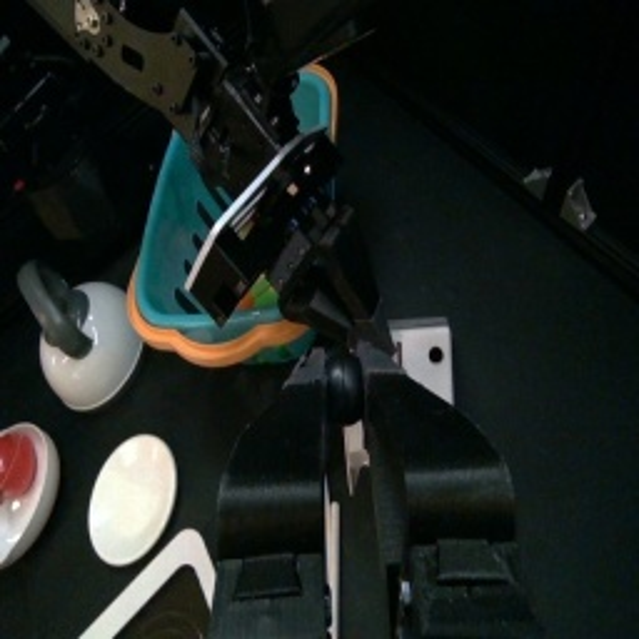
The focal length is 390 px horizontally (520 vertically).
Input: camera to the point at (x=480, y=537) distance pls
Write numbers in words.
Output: seven centimetres
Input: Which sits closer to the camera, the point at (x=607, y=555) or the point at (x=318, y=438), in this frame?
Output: the point at (x=318, y=438)
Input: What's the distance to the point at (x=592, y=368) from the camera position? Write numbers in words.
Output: thirty-seven centimetres
